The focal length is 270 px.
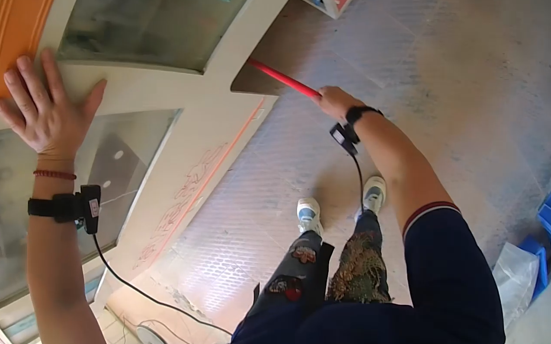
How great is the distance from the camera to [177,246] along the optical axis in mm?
1595

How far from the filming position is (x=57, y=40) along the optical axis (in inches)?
6.91

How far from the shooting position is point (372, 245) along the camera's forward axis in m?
0.708

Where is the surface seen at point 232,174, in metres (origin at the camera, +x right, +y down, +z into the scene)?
(-0.224, 0.015, 1.367)

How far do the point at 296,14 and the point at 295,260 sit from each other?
987 mm

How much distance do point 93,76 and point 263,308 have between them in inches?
22.19

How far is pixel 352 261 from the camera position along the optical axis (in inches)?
26.33

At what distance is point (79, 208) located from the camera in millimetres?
279

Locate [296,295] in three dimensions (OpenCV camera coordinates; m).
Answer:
(0.057, 0.293, 0.582)

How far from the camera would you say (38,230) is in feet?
0.712

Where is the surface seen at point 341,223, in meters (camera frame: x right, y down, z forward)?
(0.321, 0.247, 1.241)

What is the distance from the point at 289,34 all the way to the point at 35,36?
1.077 meters

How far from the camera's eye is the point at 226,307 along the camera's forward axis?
5.401 feet

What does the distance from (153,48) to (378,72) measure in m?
0.938

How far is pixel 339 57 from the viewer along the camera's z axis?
107.1cm

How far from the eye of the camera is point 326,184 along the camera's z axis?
1.245m
